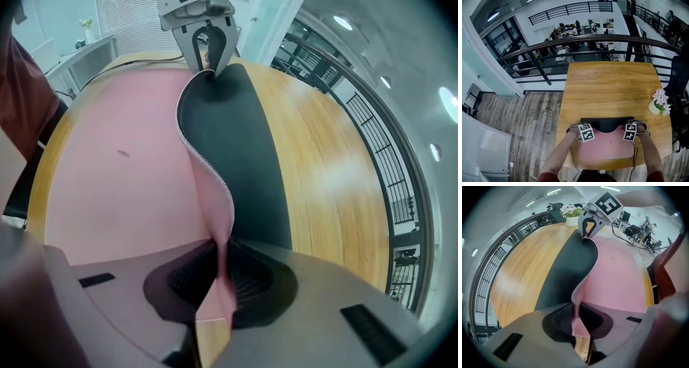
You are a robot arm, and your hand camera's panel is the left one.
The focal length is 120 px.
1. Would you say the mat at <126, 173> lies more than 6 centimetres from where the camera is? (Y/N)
Y
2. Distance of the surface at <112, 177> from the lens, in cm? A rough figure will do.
12
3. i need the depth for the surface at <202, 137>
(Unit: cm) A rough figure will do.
15
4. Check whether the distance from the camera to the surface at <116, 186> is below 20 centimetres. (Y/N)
Y
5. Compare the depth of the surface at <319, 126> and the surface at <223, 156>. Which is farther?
surface at <319, 126>
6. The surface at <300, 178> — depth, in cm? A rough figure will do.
18
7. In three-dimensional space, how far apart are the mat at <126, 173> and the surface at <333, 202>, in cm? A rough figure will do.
35
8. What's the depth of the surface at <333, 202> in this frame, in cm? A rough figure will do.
19
